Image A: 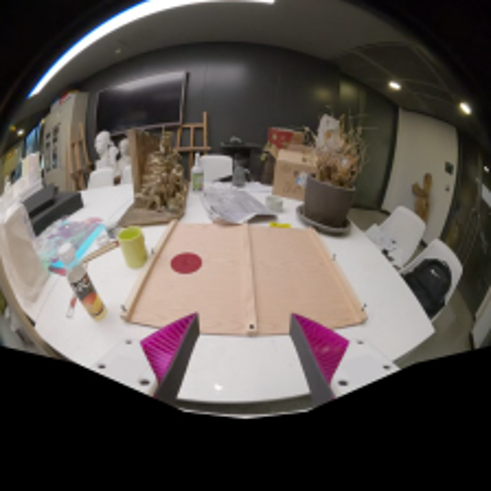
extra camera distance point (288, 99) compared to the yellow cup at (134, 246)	1.65 m.
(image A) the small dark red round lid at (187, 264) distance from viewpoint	0.51 m.
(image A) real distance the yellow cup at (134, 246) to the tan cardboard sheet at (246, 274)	0.31 m.
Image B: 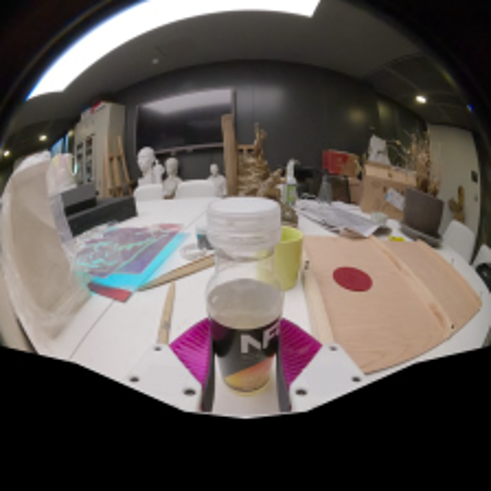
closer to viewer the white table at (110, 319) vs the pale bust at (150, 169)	The white table.
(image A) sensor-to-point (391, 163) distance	2.98 m.
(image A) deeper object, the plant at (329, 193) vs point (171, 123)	Point (171, 123).
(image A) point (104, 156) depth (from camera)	1.89 m.
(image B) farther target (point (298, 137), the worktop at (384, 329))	Point (298, 137).
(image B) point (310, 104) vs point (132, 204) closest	Point (132, 204).
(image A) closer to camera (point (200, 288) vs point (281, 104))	Point (200, 288).
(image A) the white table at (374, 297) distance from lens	0.45 m.
